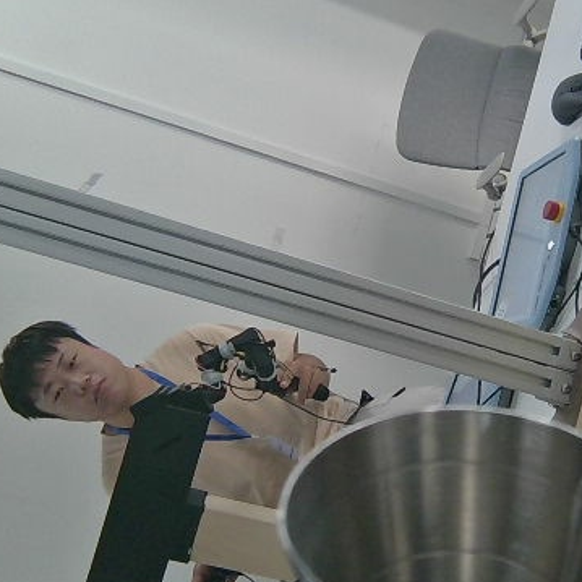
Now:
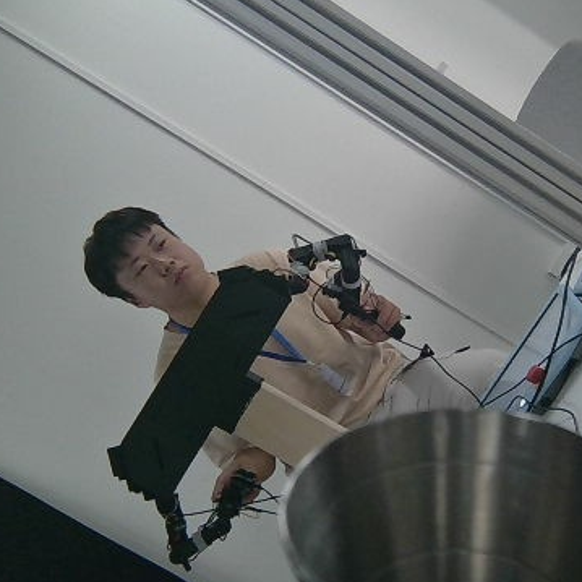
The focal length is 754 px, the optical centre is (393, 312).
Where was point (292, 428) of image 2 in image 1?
[245, 538]
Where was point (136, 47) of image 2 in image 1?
out of view
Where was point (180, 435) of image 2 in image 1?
[138, 579]
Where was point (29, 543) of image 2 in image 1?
out of view
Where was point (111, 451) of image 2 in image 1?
out of view
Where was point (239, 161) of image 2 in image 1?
hidden
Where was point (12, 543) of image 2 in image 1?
out of view
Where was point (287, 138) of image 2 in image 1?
[176, 194]
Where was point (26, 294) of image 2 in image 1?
out of view
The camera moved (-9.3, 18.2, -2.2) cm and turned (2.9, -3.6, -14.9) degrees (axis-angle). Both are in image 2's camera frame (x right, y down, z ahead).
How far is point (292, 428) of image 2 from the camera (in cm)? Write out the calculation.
In image 1: (245, 538)
Lens distortion: small
Without the rotation = (245, 538) rotated by (-2.9, 3.6, 14.9) degrees = (233, 537)
Shift in y = 537 − 428 = 109 px
Pixels from centre = 537 − 312 = 225 px
Depth = (focal length × move down − pixels from centre × move ahead) / shift = (754 × 18.2 − 225 × (-2.2)) / 109 = (13722.8 − (-495)) / 109 = 14217.8 / 109 = 130.4 cm
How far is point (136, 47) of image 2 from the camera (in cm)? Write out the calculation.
In image 1: out of view, so can't triangulate
Estimated depth ≈ 256.2 cm
